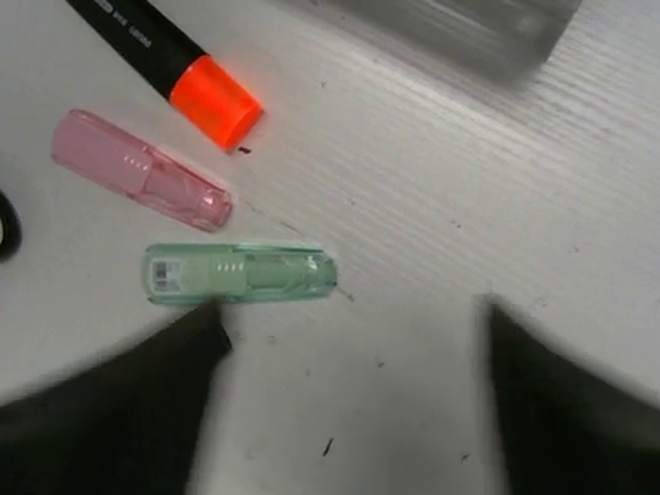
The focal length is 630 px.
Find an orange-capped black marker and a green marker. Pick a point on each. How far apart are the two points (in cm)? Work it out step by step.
Orange-capped black marker: pixel (182, 72), depth ~ 26.2 cm
Green marker: pixel (182, 274), depth ~ 27.1 cm
Difference across the image ~ 8.6 cm
Depth difference = 27.1 - 26.2 = 0.9 cm
Total distance = sqrt(difference across the image**2 + depth difference**2) = sqrt(8.6**2 + 0.9**2) = 8.6 cm
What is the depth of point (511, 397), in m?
0.114
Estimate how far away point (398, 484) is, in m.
0.279
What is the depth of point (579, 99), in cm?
25.6
